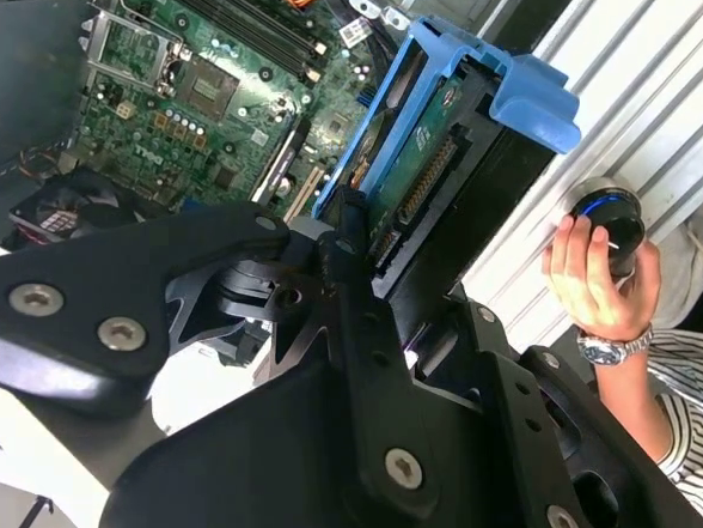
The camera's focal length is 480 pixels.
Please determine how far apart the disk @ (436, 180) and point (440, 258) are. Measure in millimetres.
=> Approx. 21 mm.
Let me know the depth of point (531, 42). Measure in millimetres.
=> Approx. 229 mm.
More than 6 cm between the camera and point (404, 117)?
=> Yes.
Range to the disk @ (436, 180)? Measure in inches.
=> Approx. 4.4 in.
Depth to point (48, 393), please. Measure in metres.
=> Approx. 0.063 m.
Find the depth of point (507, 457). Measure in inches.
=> Approx. 3.0 in.
